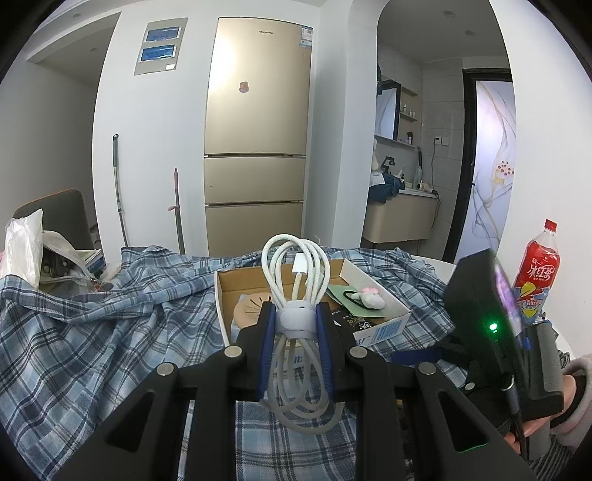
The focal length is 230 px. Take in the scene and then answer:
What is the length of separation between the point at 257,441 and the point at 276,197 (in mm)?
1111

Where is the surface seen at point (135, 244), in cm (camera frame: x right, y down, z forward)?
(-121.0, -4.4, 140.7)

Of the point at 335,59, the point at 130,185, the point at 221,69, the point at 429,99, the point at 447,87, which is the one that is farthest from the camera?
the point at 429,99

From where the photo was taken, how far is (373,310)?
31.8 centimetres

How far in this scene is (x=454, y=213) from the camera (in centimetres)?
171.4

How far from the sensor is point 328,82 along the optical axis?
4.165ft

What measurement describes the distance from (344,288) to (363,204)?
1205mm

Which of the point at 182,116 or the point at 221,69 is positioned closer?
the point at 221,69

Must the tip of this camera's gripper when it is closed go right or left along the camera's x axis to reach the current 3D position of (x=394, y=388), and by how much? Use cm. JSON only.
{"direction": "right", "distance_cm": 3.4}

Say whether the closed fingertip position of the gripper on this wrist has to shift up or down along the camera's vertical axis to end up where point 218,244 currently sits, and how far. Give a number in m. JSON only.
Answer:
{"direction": "up", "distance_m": 0.065}

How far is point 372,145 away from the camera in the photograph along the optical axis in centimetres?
131.2

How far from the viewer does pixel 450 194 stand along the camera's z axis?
1718mm

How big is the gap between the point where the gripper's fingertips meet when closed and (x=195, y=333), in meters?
0.192

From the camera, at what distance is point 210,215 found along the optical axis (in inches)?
42.52

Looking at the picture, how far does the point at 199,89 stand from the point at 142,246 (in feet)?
3.960

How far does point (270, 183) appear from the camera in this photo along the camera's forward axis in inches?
44.16

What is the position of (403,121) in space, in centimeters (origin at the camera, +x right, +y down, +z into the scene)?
(104.1, -124.3, 176.4)

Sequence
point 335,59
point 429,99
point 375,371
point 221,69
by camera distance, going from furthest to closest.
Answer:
point 429,99, point 335,59, point 221,69, point 375,371

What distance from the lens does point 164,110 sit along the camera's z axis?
1.139 meters

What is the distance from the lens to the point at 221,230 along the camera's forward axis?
1130 mm

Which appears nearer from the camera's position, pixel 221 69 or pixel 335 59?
pixel 221 69

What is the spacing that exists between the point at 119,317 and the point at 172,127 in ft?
4.813

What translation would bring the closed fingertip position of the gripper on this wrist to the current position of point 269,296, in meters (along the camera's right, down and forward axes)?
(-0.034, 0.026, 0.164)

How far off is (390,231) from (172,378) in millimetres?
1730

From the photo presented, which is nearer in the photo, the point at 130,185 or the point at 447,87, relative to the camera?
the point at 130,185

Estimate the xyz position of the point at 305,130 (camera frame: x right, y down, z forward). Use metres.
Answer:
(0.050, -0.619, 1.067)

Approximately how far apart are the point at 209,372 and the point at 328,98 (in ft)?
5.440
